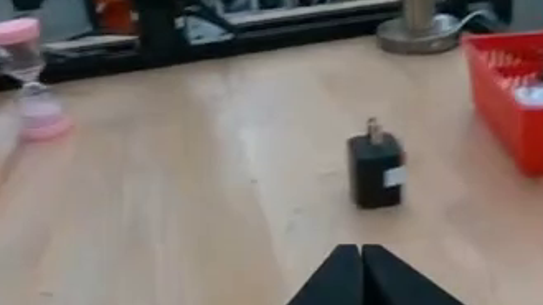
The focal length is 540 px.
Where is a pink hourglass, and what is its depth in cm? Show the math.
Position in the image: (12, 37)
Edges: (8, 22), (45, 139)
Span in pixels = sqrt((45 - 8)^2 + (139 - 22)^2) = 123 px
Actual span ≈ 10.4 cm
Distance from the camera = focal length * actual span / span in pixels = 540 * 10.4 / 123 = 45.7 cm
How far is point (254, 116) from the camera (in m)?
0.491
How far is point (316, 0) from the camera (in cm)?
212.3
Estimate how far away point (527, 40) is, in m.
0.446
